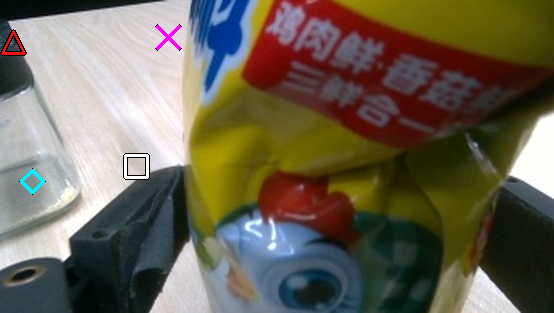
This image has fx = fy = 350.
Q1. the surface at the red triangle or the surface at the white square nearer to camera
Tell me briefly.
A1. The nearer one is the surface at the red triangle.

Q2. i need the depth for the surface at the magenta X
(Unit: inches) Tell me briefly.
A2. That's 16.1 inches.

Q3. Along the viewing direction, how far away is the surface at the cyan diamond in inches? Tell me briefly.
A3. 7.7 inches.

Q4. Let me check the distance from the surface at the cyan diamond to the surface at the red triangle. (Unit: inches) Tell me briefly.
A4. About 3.2 inches apart.

